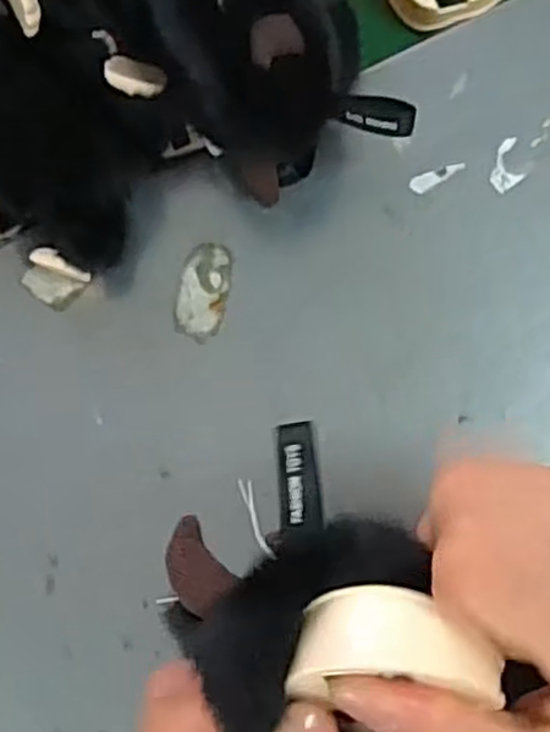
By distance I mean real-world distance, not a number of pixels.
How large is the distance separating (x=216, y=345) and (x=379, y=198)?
0.093 meters

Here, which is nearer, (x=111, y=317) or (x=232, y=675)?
(x=232, y=675)

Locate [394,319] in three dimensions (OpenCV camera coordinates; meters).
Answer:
(0.049, -0.019, 0.351)

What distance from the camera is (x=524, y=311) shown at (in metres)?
0.346

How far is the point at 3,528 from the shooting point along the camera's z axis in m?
0.352

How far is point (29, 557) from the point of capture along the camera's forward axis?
1.144 ft

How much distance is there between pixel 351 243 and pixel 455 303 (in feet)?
0.166

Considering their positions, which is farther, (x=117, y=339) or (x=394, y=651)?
(x=117, y=339)

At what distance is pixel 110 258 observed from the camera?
362mm

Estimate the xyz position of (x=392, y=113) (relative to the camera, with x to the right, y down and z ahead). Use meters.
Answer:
(0.045, -0.097, 0.333)

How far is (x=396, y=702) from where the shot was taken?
19.3cm

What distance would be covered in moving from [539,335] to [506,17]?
0.139 meters

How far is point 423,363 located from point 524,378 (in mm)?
41

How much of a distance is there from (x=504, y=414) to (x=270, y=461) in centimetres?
9.6

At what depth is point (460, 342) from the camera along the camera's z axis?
0.346m

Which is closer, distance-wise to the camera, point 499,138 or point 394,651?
point 394,651

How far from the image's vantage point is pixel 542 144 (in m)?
0.361

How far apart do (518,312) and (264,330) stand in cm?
10.5

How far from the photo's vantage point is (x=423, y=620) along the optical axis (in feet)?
0.636

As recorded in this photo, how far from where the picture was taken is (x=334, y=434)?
1.117ft

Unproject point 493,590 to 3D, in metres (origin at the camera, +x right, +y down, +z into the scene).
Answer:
(0.046, 0.048, 0.175)
